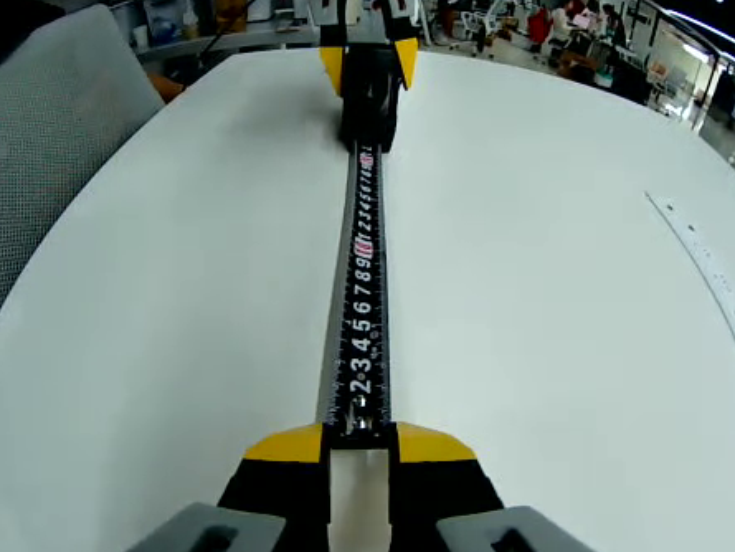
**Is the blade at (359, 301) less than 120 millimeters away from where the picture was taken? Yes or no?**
No.

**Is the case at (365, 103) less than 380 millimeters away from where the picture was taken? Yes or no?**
Yes.

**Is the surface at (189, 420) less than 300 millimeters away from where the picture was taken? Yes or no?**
Yes.

